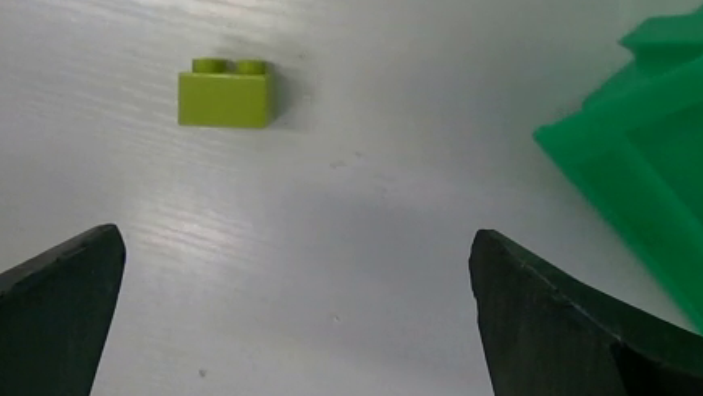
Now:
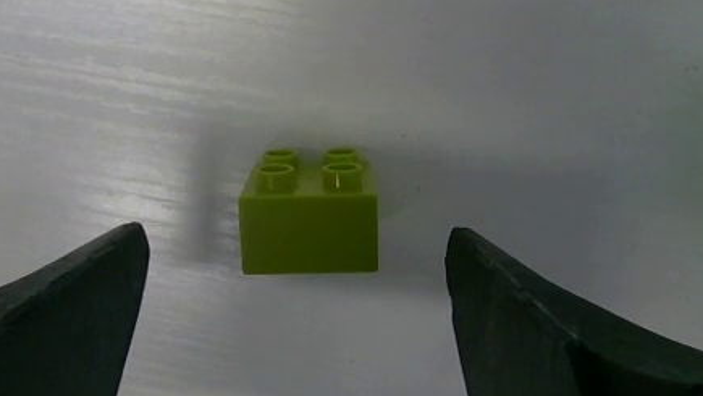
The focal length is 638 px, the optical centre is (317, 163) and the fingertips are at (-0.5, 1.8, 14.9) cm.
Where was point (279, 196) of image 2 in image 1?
[206, 73]
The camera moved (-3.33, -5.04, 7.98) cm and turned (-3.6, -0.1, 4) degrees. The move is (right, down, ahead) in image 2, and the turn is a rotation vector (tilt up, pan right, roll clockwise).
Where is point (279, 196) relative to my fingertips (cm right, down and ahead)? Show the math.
Match in image 1: (206, 73)
Lens distortion: small
Without the rotation = (206, 73) rotated by (3.6, 0.1, -4) degrees = (199, 40)
Disparity in y = 40 - 196 = -156 px
Pixels from centre = 40 - 163 = -123 px
Depth = (focal length * move down - pixels from centre * move ahead) / disparity = (638 * (-5.04) - (-123) * 7.98) / (-156) = (-3215.52 - (-981.54)) / (-156) = -2233.98 / (-156) = 14.3 cm
Right of the camera = (x - centre x) * depth / focal length = (279 - 317) * 14.3 / 638 = -0.9 cm
Down from the camera = (y - centre y) * depth / focal length = (196 - 163) * 14.3 / 638 = 0.7 cm
From the fingertips = (right, down, depth) - fingertips = (-0.9, 0.7, 14.3) - (-0.5, 1.8, 14.9) = (-0.4, -1.1, -0.6) cm
Between the fingers? maybe
